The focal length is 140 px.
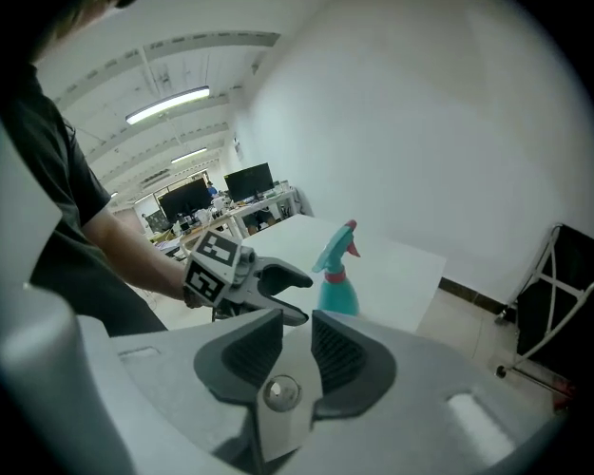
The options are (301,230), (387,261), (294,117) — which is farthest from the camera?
(294,117)

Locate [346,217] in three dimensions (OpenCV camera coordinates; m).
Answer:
(0.533, -0.221, 1.500)

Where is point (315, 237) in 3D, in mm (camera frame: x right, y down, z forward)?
(76, -2, 602)

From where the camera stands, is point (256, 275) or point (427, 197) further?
point (427, 197)

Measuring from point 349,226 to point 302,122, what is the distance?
65.30 inches

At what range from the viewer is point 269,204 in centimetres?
179.7

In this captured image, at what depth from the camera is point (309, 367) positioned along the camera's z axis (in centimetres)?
19.9

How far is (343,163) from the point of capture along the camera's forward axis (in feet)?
3.968

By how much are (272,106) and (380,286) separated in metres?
2.293

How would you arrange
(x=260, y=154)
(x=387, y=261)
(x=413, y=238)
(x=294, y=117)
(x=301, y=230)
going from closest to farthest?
(x=387, y=261)
(x=301, y=230)
(x=413, y=238)
(x=294, y=117)
(x=260, y=154)

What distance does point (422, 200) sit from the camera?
2.612ft

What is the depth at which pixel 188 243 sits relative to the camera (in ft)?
6.318

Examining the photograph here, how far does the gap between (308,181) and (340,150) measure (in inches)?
24.86

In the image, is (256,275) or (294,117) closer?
(256,275)

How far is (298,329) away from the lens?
0.271m

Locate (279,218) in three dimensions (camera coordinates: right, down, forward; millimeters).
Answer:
(-294, -335, 2446)

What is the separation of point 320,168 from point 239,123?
1.989 metres

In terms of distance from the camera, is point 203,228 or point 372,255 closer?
point 372,255

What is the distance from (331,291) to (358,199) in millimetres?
1253

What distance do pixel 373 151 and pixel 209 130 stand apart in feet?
13.817

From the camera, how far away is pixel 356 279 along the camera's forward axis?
0.346 metres

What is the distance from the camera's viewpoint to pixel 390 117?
2.272 feet

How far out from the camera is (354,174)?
1169mm
